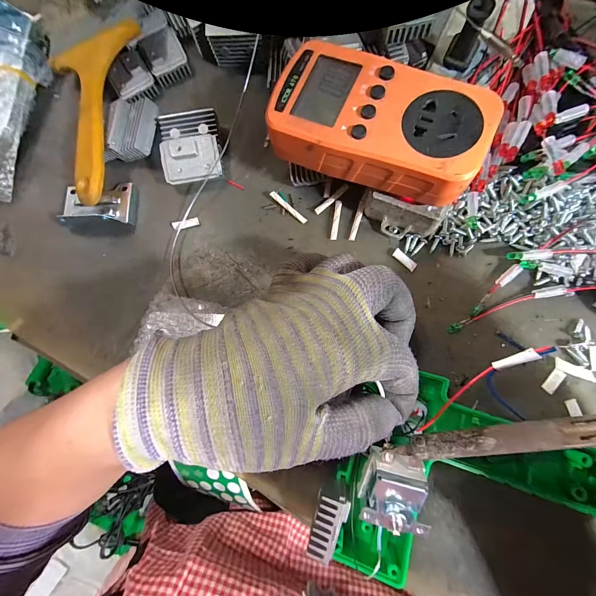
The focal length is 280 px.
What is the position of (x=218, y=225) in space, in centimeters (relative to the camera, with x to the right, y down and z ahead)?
(-6.5, -6.0, 22.7)

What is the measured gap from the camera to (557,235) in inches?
7.79

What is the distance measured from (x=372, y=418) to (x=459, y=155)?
0.473ft

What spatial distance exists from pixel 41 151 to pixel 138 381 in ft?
0.921

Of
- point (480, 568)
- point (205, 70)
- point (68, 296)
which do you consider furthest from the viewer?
point (205, 70)

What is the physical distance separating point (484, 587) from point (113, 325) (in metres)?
0.312

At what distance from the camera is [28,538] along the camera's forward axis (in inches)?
5.78

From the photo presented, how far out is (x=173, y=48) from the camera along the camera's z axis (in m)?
0.245

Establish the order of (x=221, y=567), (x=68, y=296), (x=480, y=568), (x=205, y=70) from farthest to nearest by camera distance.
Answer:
1. (x=205, y=70)
2. (x=68, y=296)
3. (x=480, y=568)
4. (x=221, y=567)

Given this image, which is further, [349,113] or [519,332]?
[519,332]

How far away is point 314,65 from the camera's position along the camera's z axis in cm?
17.1

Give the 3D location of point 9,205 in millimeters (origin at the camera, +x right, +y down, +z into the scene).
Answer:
(-258, -83, 247)

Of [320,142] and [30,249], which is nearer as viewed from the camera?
[320,142]

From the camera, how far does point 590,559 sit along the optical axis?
172 mm

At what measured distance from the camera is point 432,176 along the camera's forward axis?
0.152m

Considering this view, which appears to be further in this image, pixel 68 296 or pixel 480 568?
pixel 68 296

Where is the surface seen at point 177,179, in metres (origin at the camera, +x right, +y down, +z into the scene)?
(-0.097, -0.096, 0.224)

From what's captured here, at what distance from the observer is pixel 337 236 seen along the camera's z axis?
0.219 metres

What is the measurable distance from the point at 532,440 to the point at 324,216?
183 mm

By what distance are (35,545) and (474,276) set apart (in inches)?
12.51

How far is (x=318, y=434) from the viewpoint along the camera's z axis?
0.118 meters

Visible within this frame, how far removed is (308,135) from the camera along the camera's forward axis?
0.163 m

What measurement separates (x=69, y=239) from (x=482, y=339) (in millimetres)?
336
